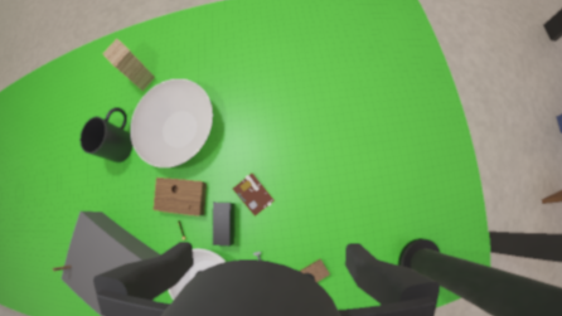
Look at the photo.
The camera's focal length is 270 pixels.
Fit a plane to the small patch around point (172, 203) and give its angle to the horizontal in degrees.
About 0°.
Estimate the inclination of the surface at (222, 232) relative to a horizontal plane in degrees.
About 1°.
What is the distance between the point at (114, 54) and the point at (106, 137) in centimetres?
About 17 centimeters.
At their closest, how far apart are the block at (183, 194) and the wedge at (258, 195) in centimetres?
About 5 centimeters.
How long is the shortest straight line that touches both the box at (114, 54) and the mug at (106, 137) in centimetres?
About 6 centimeters.
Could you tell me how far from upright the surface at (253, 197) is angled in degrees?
About 80°.
